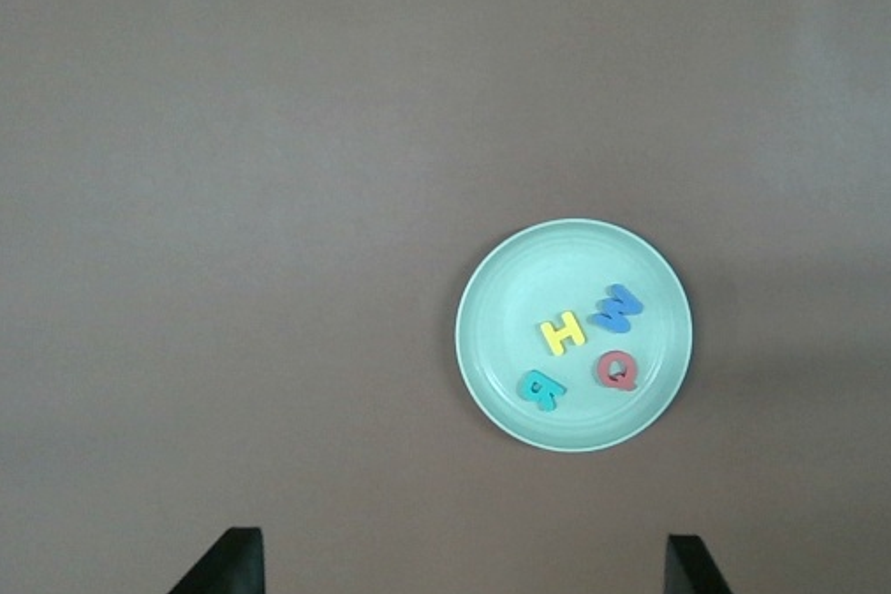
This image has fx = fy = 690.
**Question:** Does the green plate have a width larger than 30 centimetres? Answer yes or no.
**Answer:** No

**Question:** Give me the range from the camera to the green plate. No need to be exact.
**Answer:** 60 centimetres

